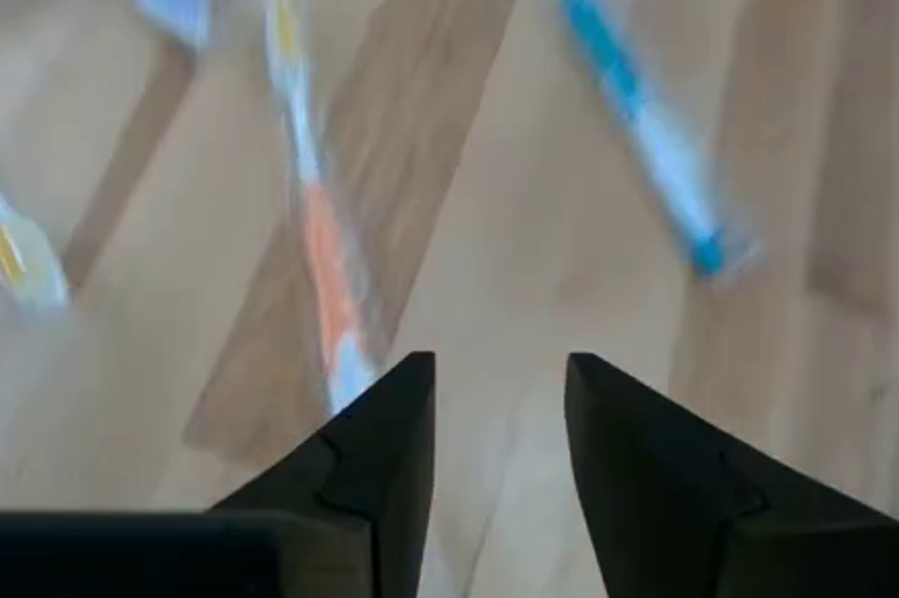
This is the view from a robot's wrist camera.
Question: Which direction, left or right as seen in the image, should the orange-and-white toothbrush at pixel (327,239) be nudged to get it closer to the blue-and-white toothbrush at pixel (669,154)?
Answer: Right.

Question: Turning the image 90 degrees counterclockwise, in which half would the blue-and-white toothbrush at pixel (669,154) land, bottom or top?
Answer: Top.

